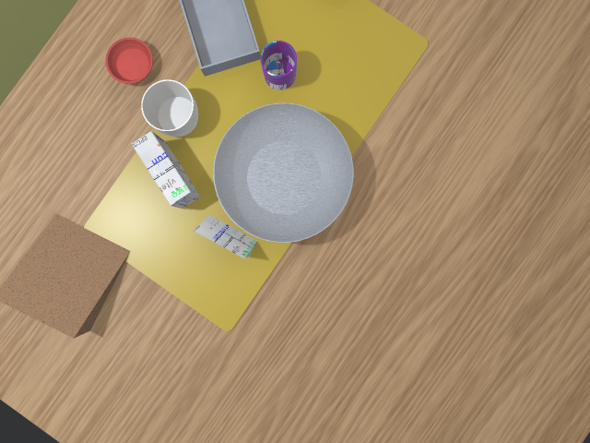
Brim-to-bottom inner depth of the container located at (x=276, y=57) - 1.8 inches
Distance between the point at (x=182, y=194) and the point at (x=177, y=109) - 5.1 inches
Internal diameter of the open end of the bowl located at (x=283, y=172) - 6.5 inches
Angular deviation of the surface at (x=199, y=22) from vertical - 90°
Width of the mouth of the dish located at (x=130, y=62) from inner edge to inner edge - 2.2 inches
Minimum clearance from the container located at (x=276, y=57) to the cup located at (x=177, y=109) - 3.6 inches
